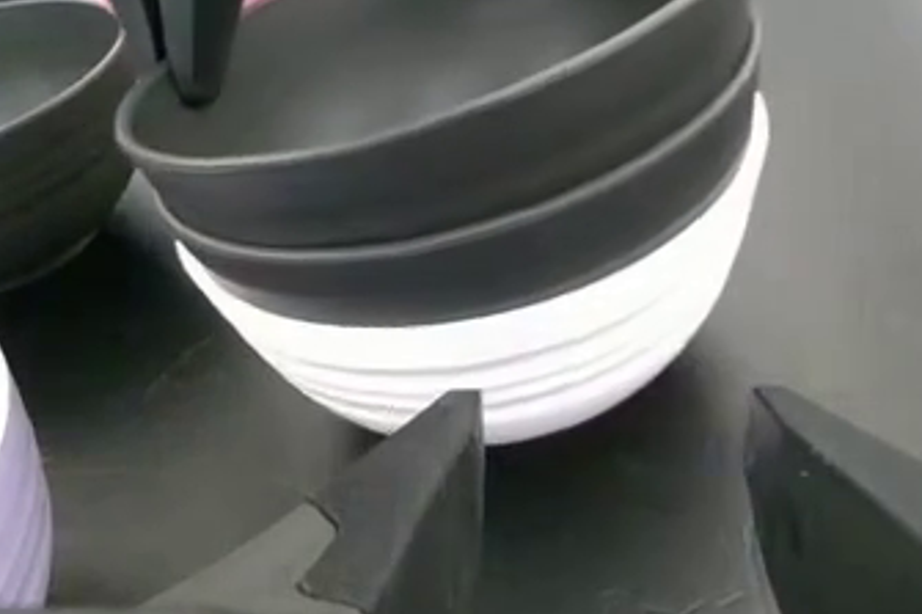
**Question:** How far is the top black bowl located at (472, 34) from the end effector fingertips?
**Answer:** 20.6 cm

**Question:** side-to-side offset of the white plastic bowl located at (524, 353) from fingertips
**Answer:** Left: 1.1 cm

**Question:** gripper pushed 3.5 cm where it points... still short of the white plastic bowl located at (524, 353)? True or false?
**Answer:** True

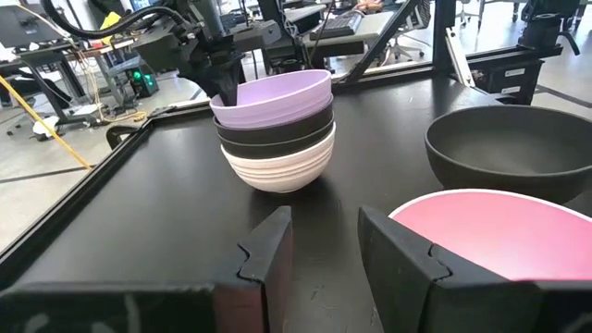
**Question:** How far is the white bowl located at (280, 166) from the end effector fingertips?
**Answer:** 23.4 cm

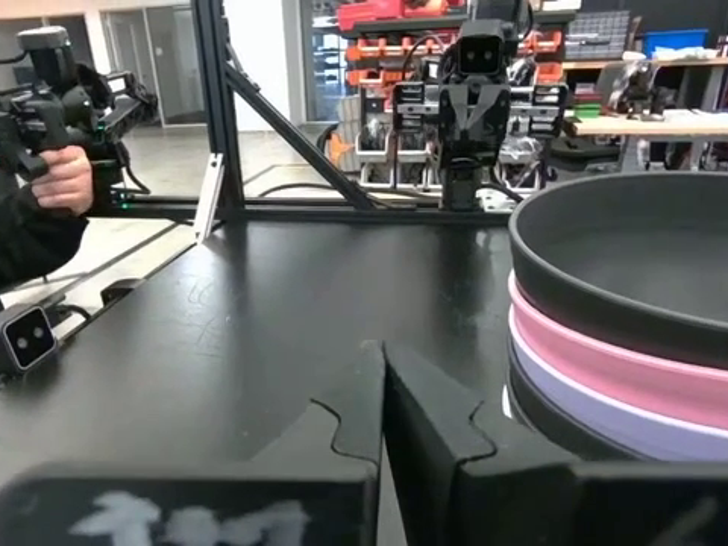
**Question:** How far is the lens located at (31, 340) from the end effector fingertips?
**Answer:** 40.6 cm

